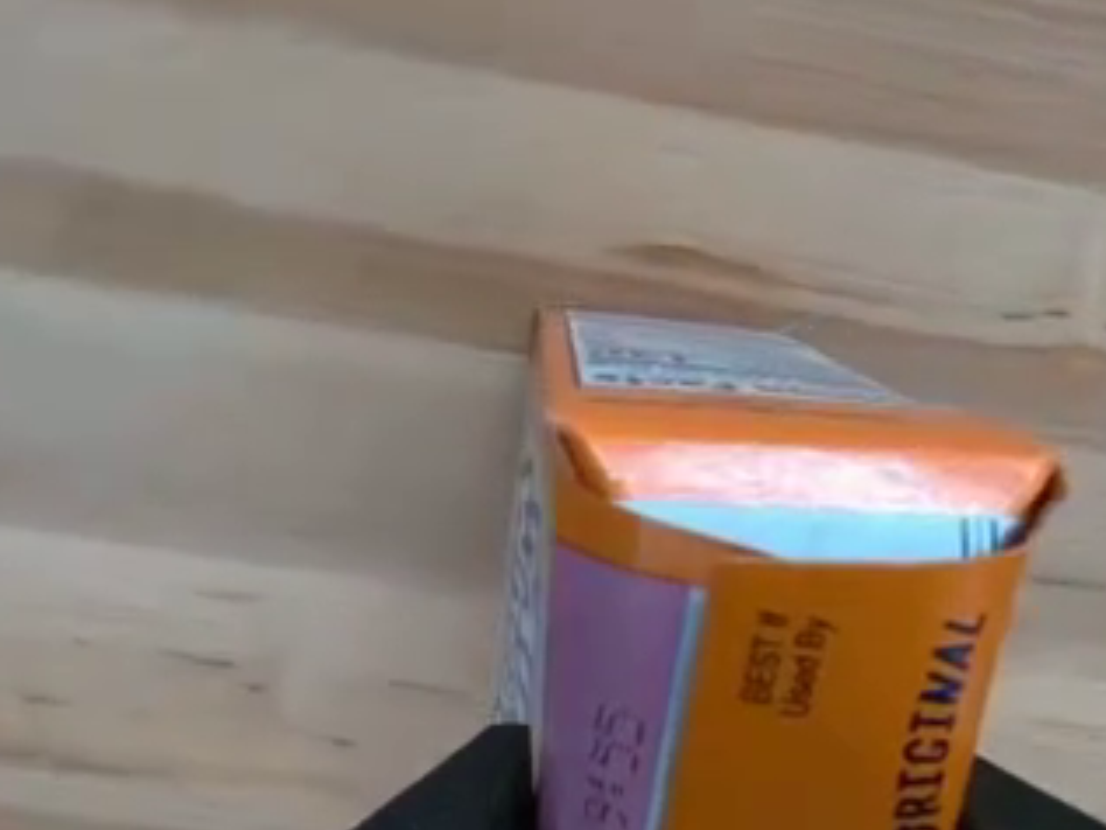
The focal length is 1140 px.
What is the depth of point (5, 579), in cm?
20.3
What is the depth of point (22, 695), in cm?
21.0
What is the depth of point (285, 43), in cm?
18.0
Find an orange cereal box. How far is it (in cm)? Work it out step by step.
Location: (768, 754)
Endpoints: (530, 752), (961, 799)
Apparent size = sqrt((961 - 530)^2 + (799 - 752)^2) = 434 px
True size ≈ 3.2 cm
Distance = focal length * true size / apparent size = 1140 * 3.2 / 434 = 8.4 cm
